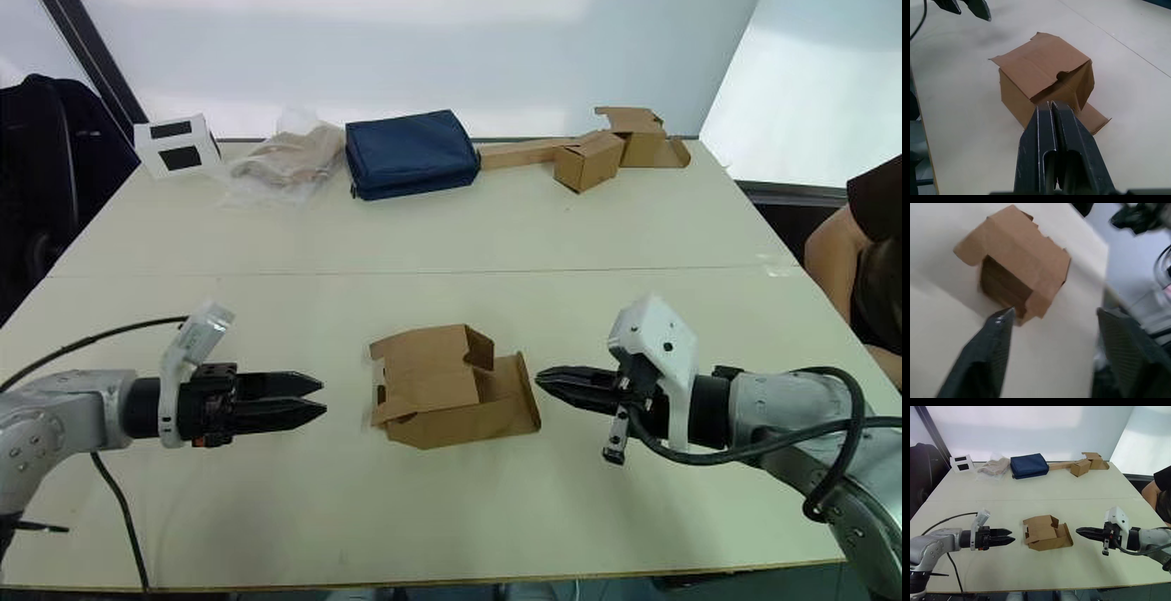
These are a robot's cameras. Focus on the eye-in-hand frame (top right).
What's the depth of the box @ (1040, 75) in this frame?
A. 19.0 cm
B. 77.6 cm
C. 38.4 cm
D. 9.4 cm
A
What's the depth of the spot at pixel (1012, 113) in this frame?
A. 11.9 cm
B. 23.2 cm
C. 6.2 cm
B
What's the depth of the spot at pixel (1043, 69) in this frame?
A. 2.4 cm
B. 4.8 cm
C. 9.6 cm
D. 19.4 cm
D
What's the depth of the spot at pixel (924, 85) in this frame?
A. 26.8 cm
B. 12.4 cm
A
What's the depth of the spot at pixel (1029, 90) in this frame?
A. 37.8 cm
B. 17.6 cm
B
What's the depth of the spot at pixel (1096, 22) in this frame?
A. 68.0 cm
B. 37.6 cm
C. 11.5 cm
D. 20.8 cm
B
